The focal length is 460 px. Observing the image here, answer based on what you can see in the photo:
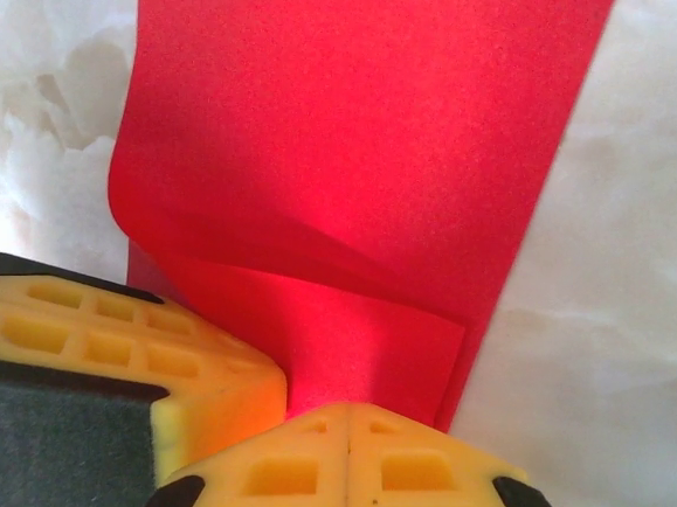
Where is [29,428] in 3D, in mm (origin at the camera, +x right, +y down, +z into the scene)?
(-44, 25, 67)

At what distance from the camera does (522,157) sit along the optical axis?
72mm

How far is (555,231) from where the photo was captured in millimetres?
72

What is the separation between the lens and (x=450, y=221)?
3.16 inches

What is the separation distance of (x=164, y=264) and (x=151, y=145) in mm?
30

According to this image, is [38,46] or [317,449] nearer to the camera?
[317,449]

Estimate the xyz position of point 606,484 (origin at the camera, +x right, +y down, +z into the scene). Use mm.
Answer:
(46, 40, 78)

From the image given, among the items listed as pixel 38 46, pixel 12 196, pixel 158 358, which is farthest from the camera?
pixel 12 196

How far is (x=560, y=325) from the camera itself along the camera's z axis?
0.247 ft

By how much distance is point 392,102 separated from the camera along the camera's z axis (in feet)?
0.26

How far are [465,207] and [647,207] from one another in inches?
1.05

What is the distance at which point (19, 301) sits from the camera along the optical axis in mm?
89

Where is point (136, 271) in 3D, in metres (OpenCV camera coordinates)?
(-0.055, 0.005, 0.127)

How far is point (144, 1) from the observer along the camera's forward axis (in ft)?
0.34

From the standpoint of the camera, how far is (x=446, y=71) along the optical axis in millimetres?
75

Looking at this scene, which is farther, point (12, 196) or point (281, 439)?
point (12, 196)

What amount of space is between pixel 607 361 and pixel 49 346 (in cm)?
9.7

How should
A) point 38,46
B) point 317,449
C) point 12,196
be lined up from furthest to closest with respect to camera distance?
point 12,196 → point 38,46 → point 317,449

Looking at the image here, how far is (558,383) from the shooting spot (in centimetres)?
7.8

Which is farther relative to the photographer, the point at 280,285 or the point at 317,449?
the point at 280,285

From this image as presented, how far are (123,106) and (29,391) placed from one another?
7.4 cm

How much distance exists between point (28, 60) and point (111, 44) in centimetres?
3.6

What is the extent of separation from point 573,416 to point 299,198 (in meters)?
0.07
